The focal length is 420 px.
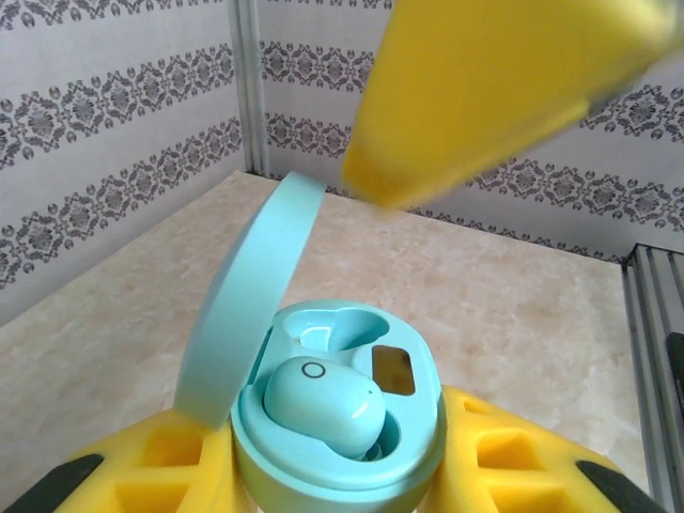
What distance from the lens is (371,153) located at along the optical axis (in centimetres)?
7.0

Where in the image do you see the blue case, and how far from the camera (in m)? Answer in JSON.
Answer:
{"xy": [426, 432], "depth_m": 0.070}

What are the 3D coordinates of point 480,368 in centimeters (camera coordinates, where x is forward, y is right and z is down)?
(47.2, 16.4, 12.2)

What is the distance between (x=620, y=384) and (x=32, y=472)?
0.59 m

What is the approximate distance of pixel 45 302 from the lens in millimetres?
544

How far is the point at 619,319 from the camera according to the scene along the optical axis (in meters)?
0.54

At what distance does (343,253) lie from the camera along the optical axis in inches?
25.28

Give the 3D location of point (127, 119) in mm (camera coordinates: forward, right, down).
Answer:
(614, -305, -207)

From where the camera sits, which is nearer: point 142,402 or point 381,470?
point 381,470

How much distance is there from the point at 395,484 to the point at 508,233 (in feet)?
2.51

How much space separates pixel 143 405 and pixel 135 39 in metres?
0.50

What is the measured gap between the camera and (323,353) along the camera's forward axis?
9.2 centimetres

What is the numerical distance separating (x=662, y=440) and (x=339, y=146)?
65.1cm

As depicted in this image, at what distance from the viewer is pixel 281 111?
0.83 m

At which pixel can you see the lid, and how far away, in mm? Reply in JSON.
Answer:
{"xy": [241, 321], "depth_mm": 56}

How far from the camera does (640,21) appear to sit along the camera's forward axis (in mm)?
48

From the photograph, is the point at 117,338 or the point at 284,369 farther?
the point at 117,338

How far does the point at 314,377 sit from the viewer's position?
0.07 m

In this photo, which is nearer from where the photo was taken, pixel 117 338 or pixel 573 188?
pixel 117 338
